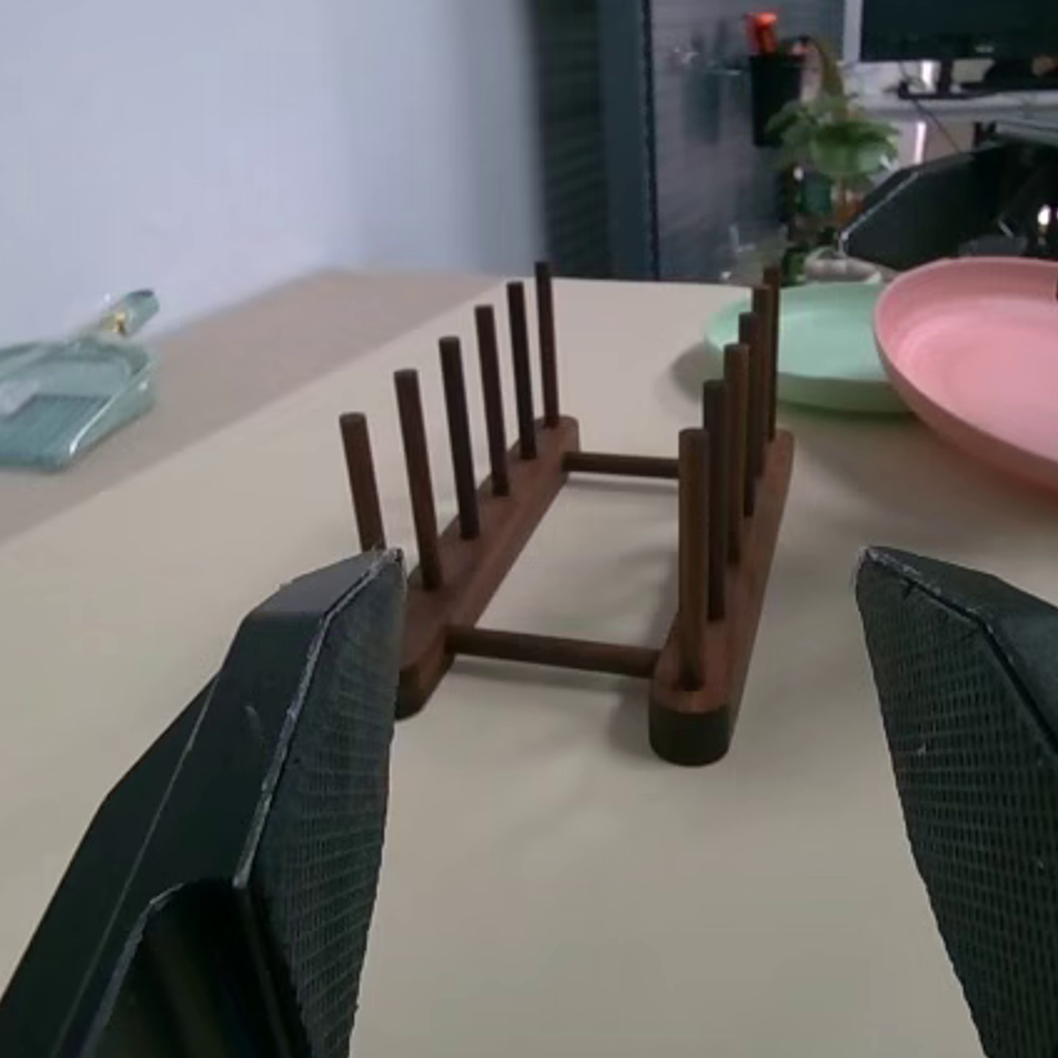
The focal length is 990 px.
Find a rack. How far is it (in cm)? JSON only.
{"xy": [729, 467], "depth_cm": 30.0}
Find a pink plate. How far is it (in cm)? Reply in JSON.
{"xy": [991, 360], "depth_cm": 50.4}
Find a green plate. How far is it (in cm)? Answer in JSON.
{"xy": [834, 335], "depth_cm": 60.7}
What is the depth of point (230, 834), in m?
0.062
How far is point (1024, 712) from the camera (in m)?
0.070
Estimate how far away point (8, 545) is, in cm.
44.0
